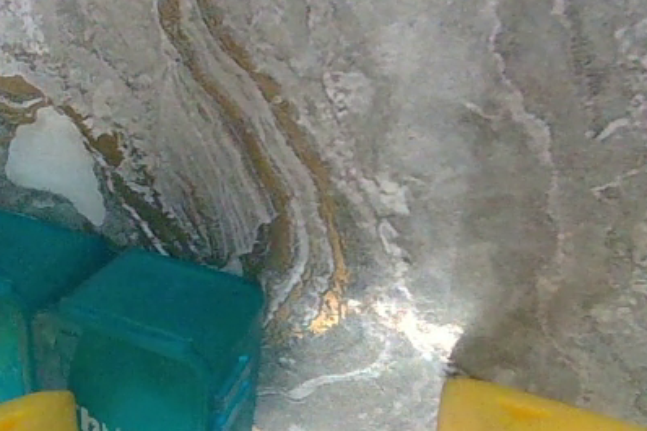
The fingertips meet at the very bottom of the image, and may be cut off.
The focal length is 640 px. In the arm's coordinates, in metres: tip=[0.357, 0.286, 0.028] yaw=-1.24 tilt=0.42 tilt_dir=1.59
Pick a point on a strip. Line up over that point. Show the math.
Strip: pixel (8, 313)
Going straight down, the gripper lands at: (261, 415)
Error right in the picture ≈ -0.033 m
Error up in the picture ≈ 0.017 m
Picture right, in the arm's axes = (cos(yaw), sin(yaw)) = (cos(-1.24), sin(-1.24)) = (0.325, -0.946)
Picture up, in the arm's axes = (-sin(yaw), cos(yaw)) = (0.946, 0.325)
Move = error right × picture right + error up × picture up = -0.033 × (0.325, -0.946) + 0.017 × (0.946, 0.325) = (0.005, 0.037) m
Target = tip + move = (0.357, 0.286) + (0.005, 0.037) = (0.362, 0.323) m
Distance to move = √(0.005² + 0.037²) = 0.037 m
Lined up already (within 0.02 m)? 0.037 ≥ 0.02, so no
